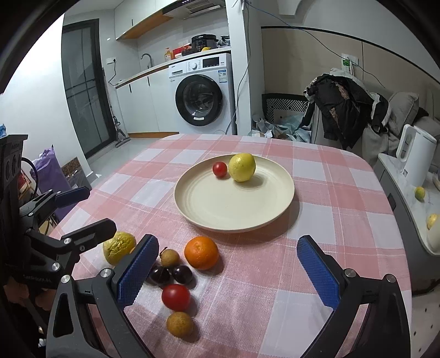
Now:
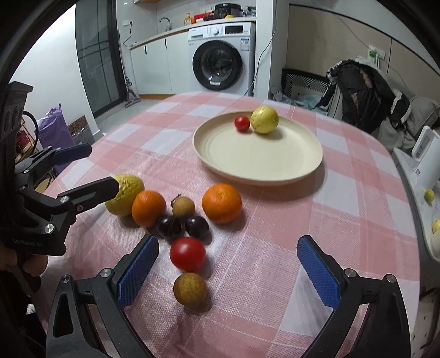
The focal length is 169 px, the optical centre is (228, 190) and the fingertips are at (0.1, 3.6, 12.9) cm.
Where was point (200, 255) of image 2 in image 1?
[186, 297]
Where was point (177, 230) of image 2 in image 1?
[166, 278]
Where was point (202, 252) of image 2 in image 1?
[188, 295]
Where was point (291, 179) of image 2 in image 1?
[264, 223]
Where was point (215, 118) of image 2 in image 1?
[195, 166]
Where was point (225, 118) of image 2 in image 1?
[204, 165]
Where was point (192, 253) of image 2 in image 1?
[179, 296]
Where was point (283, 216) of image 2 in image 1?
[257, 257]
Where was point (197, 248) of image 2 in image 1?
[183, 292]
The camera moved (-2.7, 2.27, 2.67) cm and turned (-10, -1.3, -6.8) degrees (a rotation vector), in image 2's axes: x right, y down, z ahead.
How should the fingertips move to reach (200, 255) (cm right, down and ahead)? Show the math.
Same point in image 1: (186, 297)
Lens distortion: too large to triangulate
Depth ≈ 12.6 cm
Right of the camera ≈ -2.2 cm
Down from the camera ≈ 5.1 cm
From the fingertips = (right, down, depth) - fingertips = (-2.2, 5.1, 12.6) - (0.1, 3.6, 12.9) = (-2.3, 1.5, -0.3) cm
Is that point where the fingertips would close? maybe
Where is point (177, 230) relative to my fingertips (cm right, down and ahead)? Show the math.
Same point in image 1: (166, 278)
Lens distortion: too large to triangulate
Depth ≈ 15.0 cm
Right of the camera ≈ -4.7 cm
Down from the camera ≈ 3.7 cm
From the fingertips = (right, down, depth) - fingertips = (-4.7, 3.7, 15.0) - (0.1, 3.6, 12.9) = (-4.8, 0.1, 2.1) cm
Is that point where the fingertips would close? no
